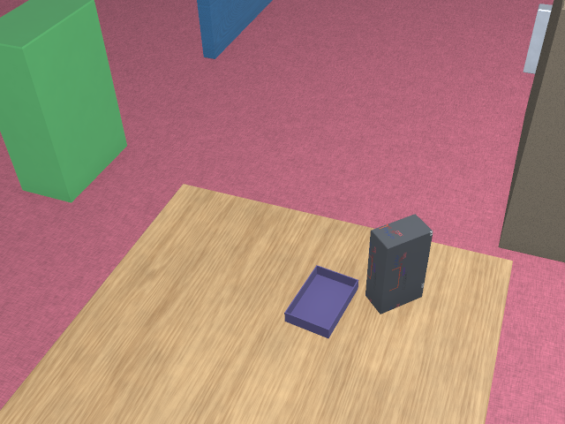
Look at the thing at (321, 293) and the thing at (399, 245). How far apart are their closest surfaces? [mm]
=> 15
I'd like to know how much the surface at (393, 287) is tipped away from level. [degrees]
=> 90
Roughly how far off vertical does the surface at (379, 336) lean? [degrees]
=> 90
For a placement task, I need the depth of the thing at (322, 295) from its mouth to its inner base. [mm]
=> 18
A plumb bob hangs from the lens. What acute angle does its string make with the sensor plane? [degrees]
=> 41
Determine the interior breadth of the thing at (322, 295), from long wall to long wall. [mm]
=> 68
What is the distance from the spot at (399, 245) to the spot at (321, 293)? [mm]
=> 170
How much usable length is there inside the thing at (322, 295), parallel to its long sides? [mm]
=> 104
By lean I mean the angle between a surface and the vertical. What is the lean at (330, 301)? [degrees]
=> 90
